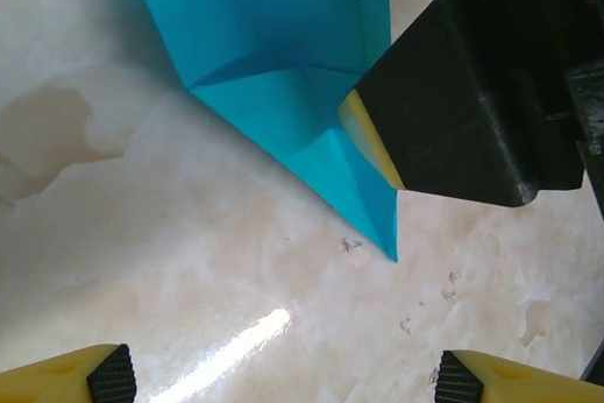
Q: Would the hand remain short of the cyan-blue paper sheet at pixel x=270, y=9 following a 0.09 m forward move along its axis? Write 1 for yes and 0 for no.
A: 1
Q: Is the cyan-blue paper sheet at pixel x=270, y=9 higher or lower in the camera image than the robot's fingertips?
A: higher
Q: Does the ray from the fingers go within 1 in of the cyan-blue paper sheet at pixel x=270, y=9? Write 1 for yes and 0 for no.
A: 0
